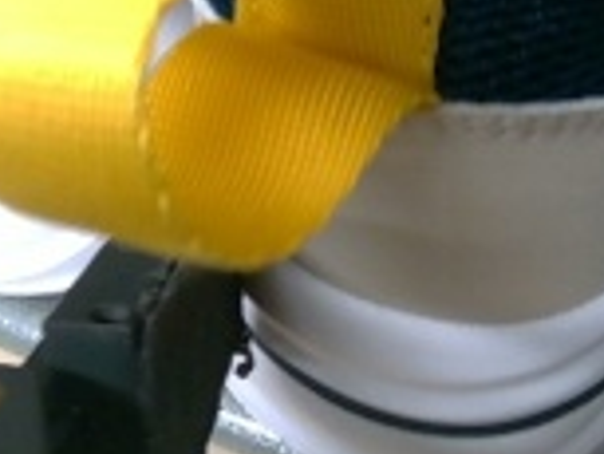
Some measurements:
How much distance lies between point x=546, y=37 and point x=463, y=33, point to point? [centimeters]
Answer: Approximately 0.7 centimeters.
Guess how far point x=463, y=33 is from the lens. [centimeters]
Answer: Approximately 6.6 centimeters.
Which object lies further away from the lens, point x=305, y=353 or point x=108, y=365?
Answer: Point x=305, y=353.
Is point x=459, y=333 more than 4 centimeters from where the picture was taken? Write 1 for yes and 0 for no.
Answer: 1
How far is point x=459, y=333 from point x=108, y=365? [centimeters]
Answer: Approximately 4.2 centimeters.
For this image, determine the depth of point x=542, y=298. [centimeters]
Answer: Approximately 9.3 centimeters.
